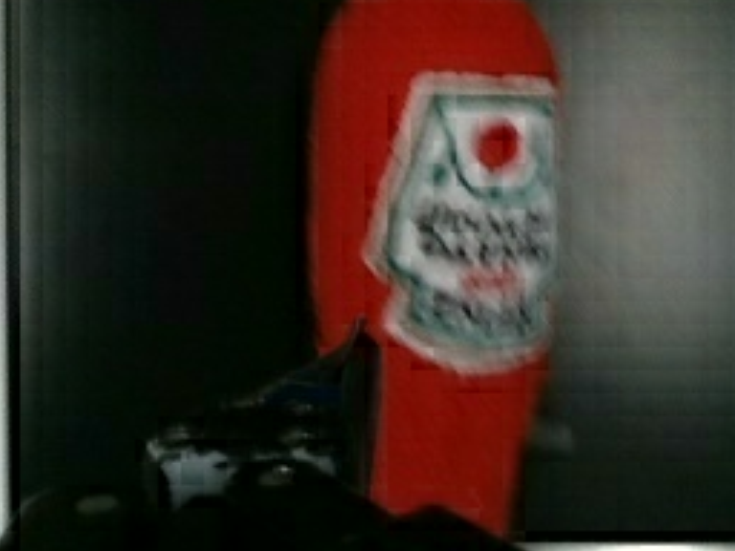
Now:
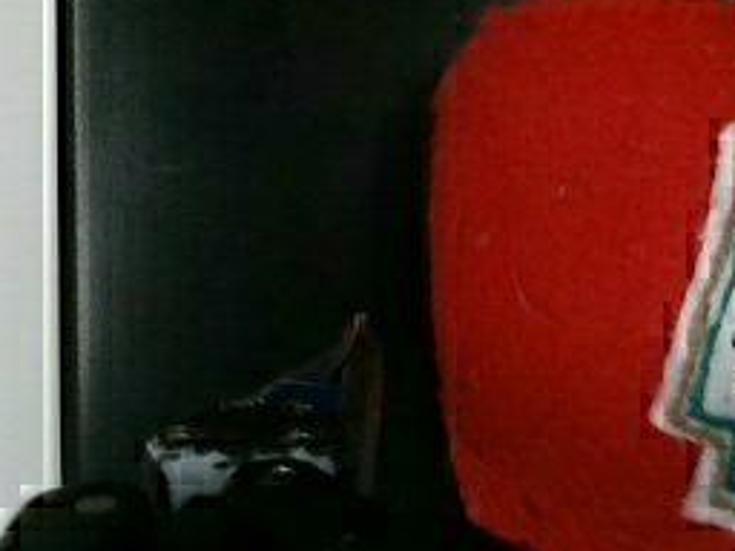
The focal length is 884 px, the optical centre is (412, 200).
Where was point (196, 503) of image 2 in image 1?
on the gripper
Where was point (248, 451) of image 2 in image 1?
on the gripper
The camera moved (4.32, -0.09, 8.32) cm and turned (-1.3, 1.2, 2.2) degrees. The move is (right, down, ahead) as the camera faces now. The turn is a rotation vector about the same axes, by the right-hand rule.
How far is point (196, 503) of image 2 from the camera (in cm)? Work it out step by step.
Match in image 1: it moves with the camera, so can't triangulate
Depth ≈ 10.4 cm
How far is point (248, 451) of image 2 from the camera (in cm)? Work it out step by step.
Match in image 1: it moves with the camera, so can't triangulate
Depth ≈ 10.7 cm
